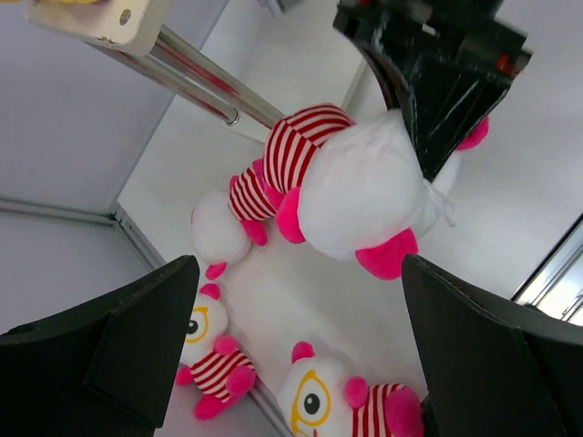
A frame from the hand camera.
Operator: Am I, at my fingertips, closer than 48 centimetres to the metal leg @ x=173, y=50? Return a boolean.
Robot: True
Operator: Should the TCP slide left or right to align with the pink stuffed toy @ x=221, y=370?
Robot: Left
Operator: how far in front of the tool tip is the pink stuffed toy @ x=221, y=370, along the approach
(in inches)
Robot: Approximately 3.2 inches
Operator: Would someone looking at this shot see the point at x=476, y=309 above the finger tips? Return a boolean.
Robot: False
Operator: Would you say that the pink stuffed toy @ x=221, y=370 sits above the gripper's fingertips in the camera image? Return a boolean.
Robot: False
